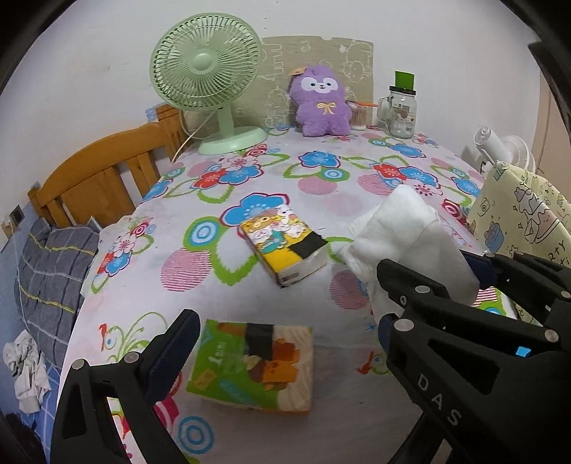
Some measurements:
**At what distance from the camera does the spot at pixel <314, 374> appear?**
127 mm

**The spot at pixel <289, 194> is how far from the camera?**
282 mm

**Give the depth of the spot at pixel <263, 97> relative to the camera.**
507 mm

